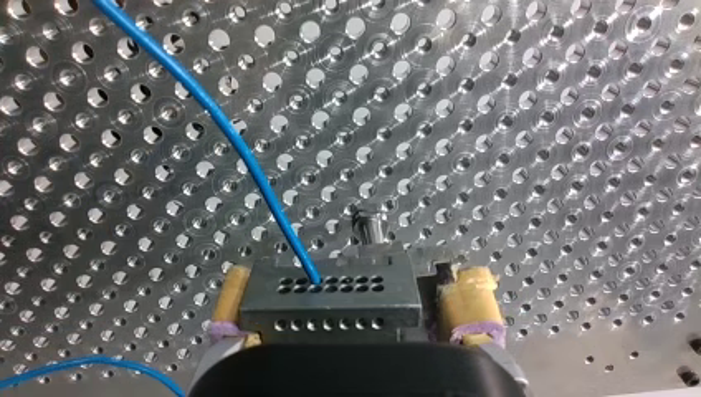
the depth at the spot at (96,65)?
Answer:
Its depth is about 22.3 cm.
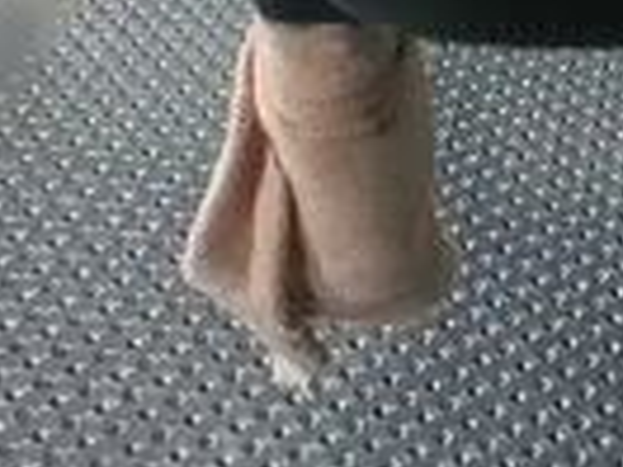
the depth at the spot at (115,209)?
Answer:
Its depth is about 76.3 cm.
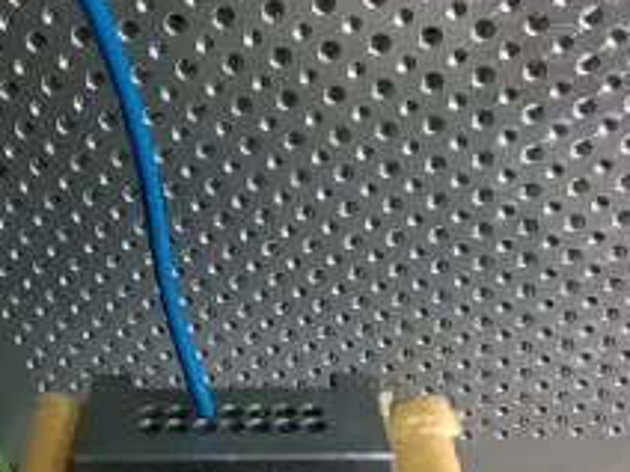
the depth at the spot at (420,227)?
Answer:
Its depth is about 42.8 cm.
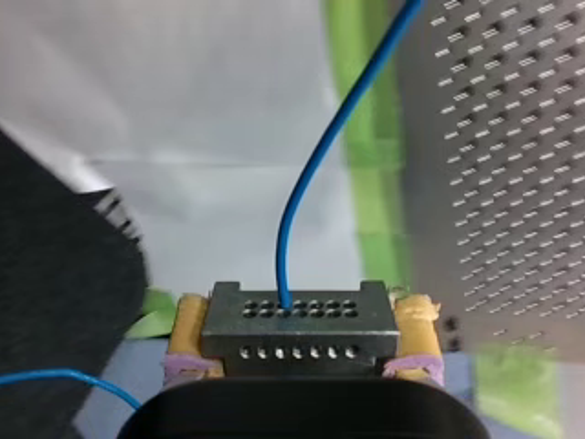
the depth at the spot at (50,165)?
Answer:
Its depth is about 57.1 cm.
